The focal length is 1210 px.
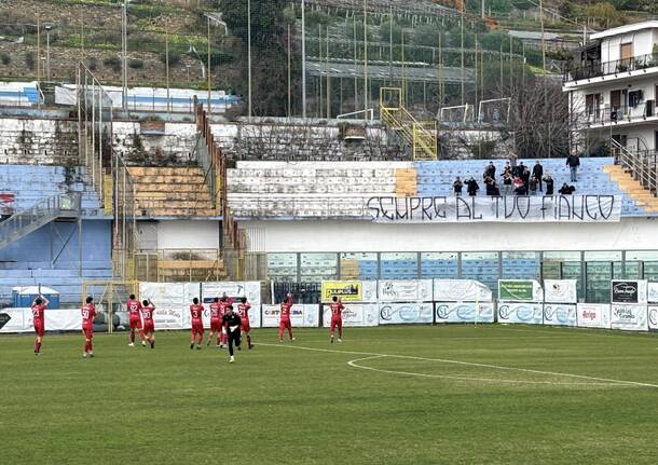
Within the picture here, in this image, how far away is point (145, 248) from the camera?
66500 mm

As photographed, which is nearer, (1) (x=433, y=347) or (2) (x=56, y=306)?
(1) (x=433, y=347)

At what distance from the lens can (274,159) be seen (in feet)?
243

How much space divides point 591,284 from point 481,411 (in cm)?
3457

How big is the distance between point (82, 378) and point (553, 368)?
12058 mm

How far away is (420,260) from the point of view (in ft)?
199

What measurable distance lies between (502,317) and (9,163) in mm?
30625

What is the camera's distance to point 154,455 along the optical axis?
17297mm

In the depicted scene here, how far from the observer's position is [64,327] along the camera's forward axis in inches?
2119

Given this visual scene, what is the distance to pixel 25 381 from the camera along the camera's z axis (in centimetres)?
2919

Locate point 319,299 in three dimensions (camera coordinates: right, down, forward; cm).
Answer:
(-44, 323, 5825)

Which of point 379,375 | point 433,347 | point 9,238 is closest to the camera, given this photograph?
point 379,375

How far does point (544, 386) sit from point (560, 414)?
191 inches

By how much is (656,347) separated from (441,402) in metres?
19.0

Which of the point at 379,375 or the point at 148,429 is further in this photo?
the point at 379,375

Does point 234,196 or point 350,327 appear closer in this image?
point 350,327

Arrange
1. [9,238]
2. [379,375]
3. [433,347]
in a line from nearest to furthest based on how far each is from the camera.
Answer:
[379,375] < [433,347] < [9,238]

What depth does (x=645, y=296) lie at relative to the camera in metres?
50.3

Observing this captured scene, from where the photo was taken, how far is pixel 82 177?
228 feet

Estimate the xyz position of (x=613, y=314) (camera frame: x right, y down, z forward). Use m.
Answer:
(12.18, 3.51, 51.72)

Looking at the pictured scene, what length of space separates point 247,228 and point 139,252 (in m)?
9.49

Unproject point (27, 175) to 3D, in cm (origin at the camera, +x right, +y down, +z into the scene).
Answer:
(-1704, -323, 6825)

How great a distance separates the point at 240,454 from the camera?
1741 cm
